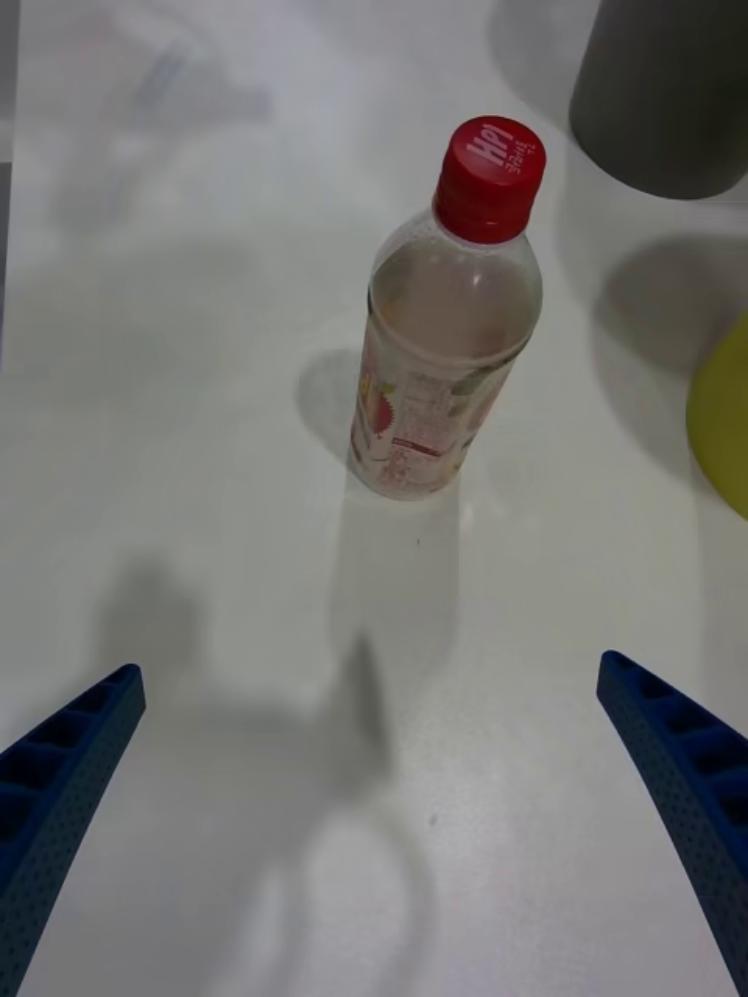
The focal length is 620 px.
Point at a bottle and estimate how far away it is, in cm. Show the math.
Pixel: (448, 309)
Edges: (367, 297), (536, 318)
Size in the image = √((536 - 367)² + (318 - 297)²) = 170 px
Physical size ≈ 6.4 cm
Distance = focal length · physical size / size in the image = 620 · 6.4 / 170 = 23.3 cm
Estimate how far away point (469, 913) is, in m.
0.29
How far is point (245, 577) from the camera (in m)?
0.34
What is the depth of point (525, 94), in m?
0.50
